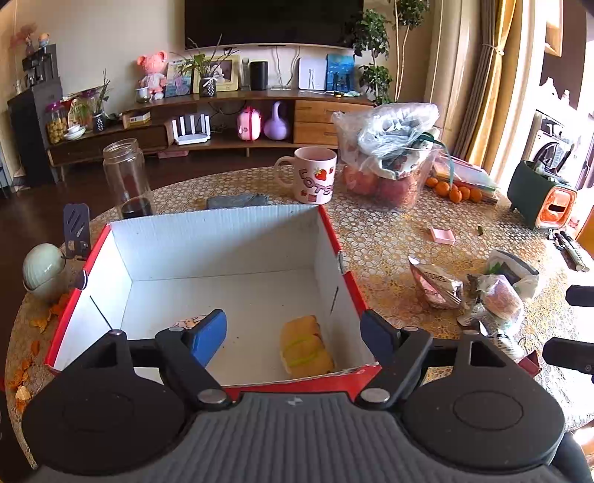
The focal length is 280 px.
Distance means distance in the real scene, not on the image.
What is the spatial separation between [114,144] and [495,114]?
1979 millimetres

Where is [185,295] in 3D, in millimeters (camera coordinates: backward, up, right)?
(-351, -65, -145)

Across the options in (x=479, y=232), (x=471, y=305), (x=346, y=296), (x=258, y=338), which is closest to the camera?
(x=346, y=296)

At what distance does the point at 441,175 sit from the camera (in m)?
0.62

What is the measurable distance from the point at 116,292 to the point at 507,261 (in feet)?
1.91

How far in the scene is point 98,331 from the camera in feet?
0.80

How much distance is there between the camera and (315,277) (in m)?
0.39

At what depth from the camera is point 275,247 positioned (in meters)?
0.36

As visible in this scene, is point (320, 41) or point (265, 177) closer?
point (265, 177)

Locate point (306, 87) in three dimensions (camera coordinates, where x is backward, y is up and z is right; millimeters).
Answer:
(-1750, 1144, 94)

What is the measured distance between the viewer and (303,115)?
5.195 feet

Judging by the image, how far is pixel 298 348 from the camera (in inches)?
10.03

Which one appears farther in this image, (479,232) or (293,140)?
(293,140)

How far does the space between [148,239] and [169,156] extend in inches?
71.35

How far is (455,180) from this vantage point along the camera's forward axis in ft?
2.00

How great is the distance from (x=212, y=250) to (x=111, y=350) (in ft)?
0.92

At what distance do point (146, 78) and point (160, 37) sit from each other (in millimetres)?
330

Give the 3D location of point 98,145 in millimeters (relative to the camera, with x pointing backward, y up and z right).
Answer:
(-1562, 742, -1422)

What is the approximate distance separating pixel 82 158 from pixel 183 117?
0.89 meters

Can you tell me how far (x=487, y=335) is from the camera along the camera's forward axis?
0.884 feet

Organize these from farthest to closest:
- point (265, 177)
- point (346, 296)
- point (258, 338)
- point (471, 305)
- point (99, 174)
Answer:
point (99, 174) → point (265, 177) → point (471, 305) → point (258, 338) → point (346, 296)

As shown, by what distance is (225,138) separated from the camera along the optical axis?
5.821 feet
